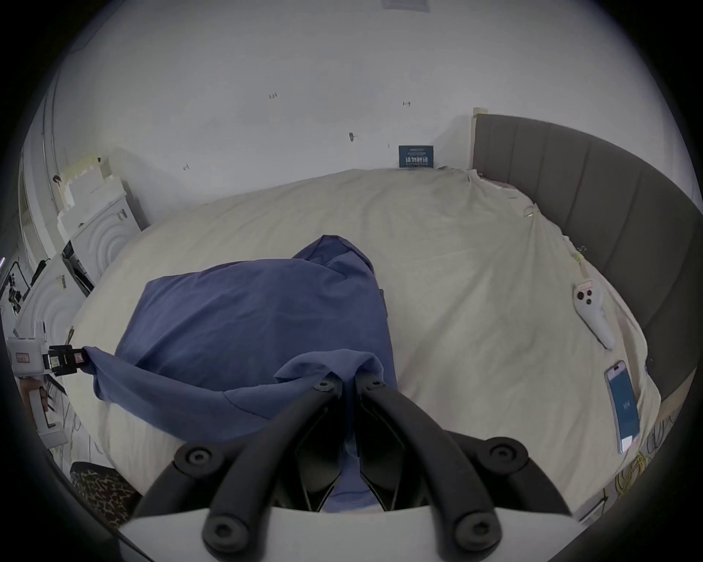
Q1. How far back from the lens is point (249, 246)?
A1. 46.6 cm

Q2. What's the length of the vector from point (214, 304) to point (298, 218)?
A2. 32.7 cm

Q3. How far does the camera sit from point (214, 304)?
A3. 31.7 cm

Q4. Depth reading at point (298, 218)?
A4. 54.2 cm

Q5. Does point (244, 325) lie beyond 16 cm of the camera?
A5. yes

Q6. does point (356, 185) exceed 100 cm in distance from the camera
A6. no

